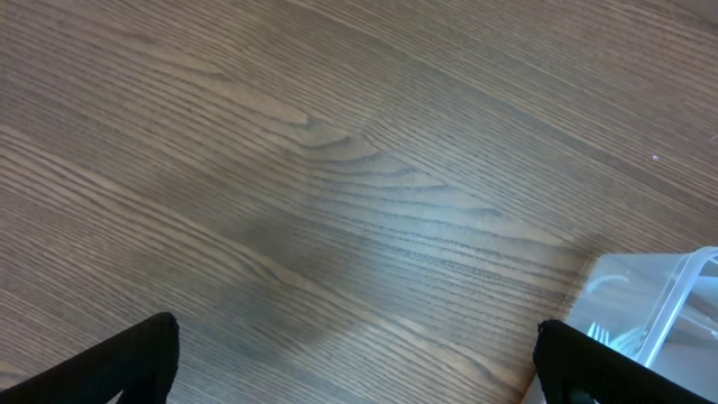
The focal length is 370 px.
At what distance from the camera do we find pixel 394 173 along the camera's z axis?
31.5 cm

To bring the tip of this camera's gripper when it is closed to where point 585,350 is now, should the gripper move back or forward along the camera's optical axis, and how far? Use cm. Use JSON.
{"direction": "back", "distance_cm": 1.9}

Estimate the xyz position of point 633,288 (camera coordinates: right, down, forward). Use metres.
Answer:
(0.208, 0.065, 0.275)

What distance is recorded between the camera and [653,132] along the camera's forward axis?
1.097ft

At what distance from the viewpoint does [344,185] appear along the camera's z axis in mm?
311

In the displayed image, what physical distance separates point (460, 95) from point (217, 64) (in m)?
0.213

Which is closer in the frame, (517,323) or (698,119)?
(517,323)

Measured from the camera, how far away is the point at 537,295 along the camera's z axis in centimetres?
31.6

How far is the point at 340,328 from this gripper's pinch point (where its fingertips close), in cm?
21.9

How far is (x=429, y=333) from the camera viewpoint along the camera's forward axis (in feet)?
1.009

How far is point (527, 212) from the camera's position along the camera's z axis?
1.052 feet

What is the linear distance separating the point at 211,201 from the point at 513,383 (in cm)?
29.8

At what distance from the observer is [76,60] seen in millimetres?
302

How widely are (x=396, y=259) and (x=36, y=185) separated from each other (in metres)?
0.301

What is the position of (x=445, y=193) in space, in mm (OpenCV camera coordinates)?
(74, -8, 317)

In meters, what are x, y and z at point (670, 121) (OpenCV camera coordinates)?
(0.289, -0.076, 0.336)

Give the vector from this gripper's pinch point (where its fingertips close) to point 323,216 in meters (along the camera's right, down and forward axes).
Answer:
(-0.030, -0.023, 0.213)

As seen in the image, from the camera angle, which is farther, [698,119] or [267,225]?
[698,119]

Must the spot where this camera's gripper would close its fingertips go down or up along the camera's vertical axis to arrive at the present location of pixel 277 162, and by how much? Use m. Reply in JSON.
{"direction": "up", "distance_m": 0.068}

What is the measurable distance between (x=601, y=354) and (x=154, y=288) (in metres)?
0.312

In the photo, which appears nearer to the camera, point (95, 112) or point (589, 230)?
point (95, 112)

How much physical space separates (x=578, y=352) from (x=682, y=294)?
8.31 inches

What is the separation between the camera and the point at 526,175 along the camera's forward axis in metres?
0.323

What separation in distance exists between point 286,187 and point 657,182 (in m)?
0.337

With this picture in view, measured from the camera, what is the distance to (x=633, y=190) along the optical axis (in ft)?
1.080
